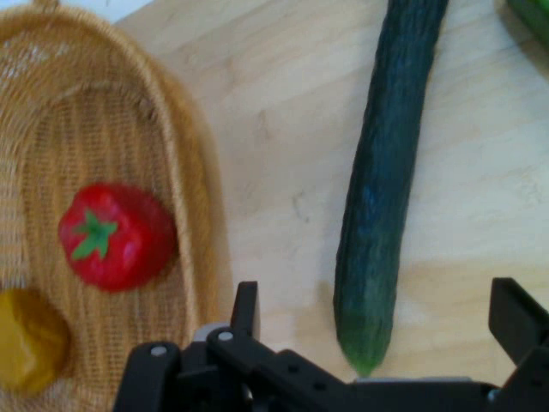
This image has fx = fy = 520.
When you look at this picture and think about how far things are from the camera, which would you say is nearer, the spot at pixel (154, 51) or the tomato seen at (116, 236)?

tomato seen at (116, 236)

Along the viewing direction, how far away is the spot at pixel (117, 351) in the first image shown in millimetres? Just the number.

430

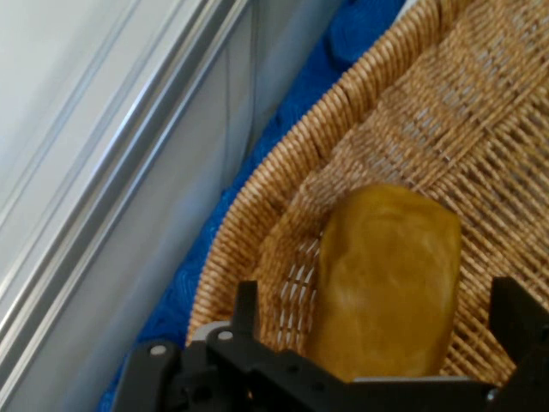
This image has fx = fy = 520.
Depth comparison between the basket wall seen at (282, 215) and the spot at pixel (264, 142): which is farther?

spot at pixel (264, 142)

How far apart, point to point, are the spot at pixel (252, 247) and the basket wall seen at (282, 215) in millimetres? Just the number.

18

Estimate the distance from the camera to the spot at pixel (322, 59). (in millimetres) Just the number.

553

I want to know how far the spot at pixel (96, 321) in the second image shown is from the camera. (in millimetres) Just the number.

525

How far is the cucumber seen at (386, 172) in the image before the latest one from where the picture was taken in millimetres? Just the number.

316

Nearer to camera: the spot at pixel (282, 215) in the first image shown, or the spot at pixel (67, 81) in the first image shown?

spot at pixel (282, 215) in the first image shown

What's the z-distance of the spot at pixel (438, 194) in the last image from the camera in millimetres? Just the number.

240

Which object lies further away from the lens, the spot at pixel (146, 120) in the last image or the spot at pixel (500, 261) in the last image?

spot at pixel (146, 120) in the last image

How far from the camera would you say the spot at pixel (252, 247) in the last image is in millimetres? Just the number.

205

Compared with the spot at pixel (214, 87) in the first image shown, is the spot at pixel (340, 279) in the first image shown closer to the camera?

Yes

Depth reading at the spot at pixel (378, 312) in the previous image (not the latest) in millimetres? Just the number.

323

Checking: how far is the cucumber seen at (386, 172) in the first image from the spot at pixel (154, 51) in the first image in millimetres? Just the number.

222

